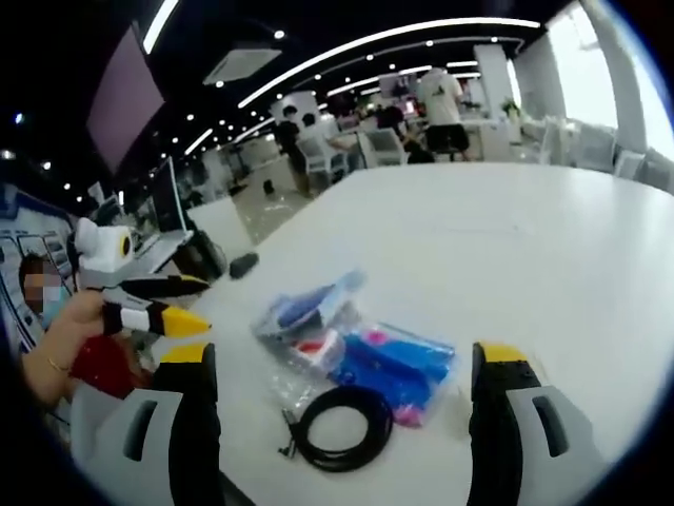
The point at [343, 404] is 0.000 m above the table.
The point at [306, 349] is 0.052 m above the table.
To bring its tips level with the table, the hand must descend 0.144 m.
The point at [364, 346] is 0.037 m above the table.
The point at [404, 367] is 0.027 m above the table.
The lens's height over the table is 0.257 m.
